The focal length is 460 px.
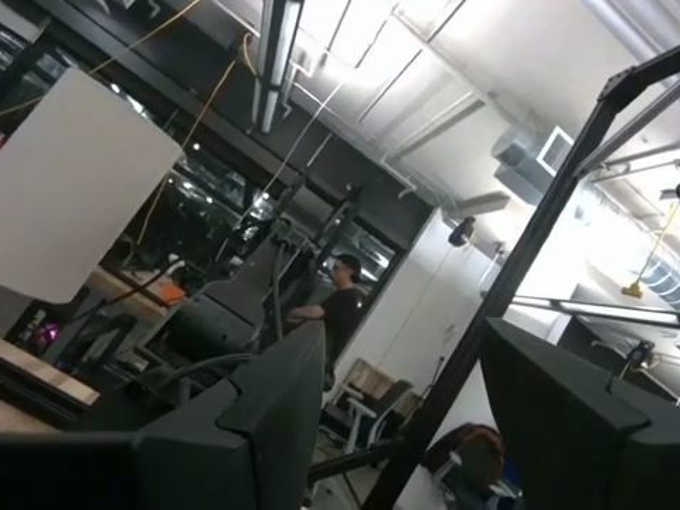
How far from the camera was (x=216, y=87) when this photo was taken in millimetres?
4820

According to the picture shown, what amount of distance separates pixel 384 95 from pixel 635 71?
340.3 cm

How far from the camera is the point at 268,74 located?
4007 millimetres

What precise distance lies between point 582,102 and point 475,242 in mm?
2578

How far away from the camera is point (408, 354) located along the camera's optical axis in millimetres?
4888

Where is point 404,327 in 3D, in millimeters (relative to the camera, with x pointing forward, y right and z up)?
(4914, 700, -786)

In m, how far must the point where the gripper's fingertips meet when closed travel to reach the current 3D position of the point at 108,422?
0.262

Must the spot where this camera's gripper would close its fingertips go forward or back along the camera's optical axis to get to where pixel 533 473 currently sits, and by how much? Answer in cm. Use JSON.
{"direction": "back", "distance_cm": 2.9}

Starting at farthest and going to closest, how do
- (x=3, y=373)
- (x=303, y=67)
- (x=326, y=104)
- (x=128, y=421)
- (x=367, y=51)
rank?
(x=326, y=104)
(x=303, y=67)
(x=367, y=51)
(x=3, y=373)
(x=128, y=421)

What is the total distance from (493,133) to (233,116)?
2.722 metres

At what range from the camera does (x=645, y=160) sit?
2.628 meters

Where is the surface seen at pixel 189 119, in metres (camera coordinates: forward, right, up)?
(4.749, -1.519, 1.369)

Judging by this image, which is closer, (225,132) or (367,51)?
(367,51)

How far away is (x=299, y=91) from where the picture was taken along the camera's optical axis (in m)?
4.884

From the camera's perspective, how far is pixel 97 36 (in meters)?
4.605

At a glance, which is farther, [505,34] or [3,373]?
[505,34]

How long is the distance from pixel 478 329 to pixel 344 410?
142.34 inches

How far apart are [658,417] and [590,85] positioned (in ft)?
9.669

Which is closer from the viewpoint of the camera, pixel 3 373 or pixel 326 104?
pixel 3 373

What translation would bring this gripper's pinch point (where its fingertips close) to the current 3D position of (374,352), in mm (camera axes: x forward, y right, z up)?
(4729, 357, -1006)

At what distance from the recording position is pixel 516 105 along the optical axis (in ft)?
9.998

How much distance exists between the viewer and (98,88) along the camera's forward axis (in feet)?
1.796

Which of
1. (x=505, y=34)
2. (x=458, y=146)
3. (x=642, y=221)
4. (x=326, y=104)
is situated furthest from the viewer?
(x=326, y=104)

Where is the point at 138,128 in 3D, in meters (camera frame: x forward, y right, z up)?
(0.558, -0.238, 0.150)

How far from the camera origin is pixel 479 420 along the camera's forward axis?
454.0 cm

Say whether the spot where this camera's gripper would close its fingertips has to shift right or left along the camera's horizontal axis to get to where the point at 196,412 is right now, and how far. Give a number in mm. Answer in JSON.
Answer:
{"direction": "left", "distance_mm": 36}

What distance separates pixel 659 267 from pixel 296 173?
11.191 ft
